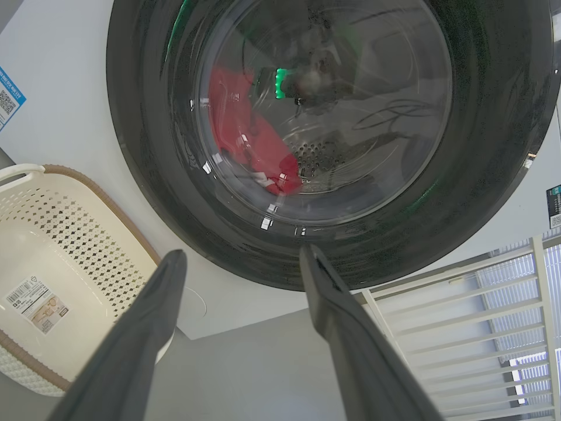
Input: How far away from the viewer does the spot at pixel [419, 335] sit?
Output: Maybe 161.3 centimeters.
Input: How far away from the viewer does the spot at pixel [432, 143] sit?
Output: Maybe 36.0 centimeters.
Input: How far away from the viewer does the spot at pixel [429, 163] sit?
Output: Maybe 35.7 centimeters.
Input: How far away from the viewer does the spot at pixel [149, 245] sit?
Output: Maybe 45.2 centimeters.
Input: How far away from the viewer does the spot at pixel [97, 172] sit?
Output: Maybe 39.6 centimeters.
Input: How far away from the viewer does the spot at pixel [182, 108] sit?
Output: Maybe 32.8 centimeters.
